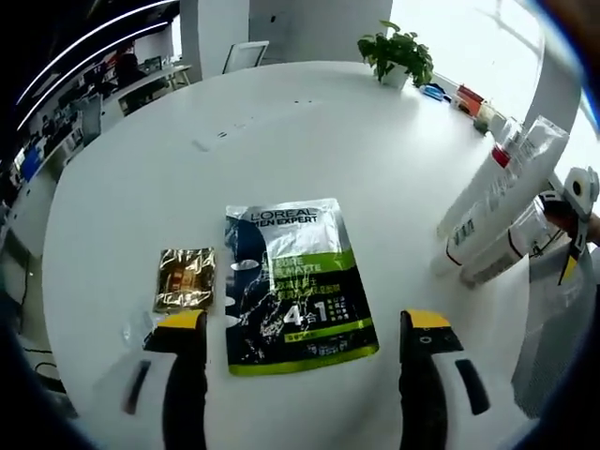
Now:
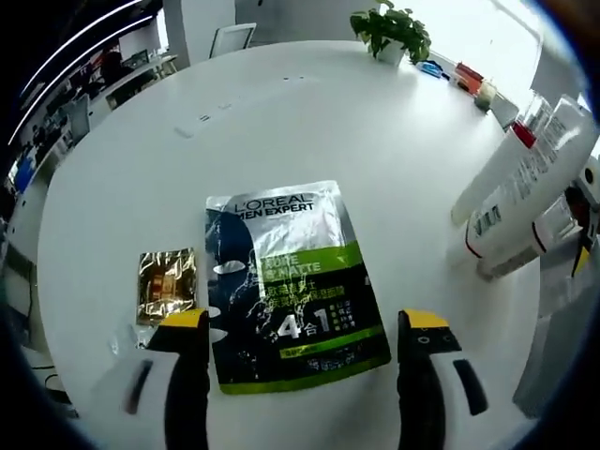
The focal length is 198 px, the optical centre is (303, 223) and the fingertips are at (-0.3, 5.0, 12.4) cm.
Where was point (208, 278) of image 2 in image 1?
[226, 274]
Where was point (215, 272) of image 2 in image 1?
[232, 268]
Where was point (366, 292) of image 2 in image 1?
[358, 290]
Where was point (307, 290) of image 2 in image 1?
[309, 286]
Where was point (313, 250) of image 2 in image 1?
[315, 254]
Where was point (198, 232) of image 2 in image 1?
[218, 235]
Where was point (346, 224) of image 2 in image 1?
[343, 235]
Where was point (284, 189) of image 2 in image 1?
[293, 204]
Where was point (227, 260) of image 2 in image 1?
[243, 259]
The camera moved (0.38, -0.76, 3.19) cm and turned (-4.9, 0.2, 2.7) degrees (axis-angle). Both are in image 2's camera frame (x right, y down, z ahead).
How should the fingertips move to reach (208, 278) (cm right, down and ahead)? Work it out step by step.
Match in image 1: (226, 274)
Lens distortion: too large to triangulate
Depth ≈ 13.0 cm
Right of the camera ≈ -7.0 cm
Down from the camera ≈ 4.0 cm
Offset = (right, down, depth) − fingertips = (-7.0, 4.0, 13.0) − (-0.3, 5.0, 12.4) = (-6.7, -1.0, 0.6) cm
Between the fingers? no
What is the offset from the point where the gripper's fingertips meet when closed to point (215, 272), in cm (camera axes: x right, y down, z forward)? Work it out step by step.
Match in image 1: (232, 268)
Lens distortion: too large to triangulate
Depth ≈ 13.2 cm
Right of the camera ≈ -6.5 cm
Down from the camera ≈ 3.5 cm
Offset = (right, down, depth) − fingertips = (-6.5, 3.5, 13.2) − (-0.3, 5.0, 12.4) = (-6.2, -1.5, 0.8) cm
Between the fingers? no
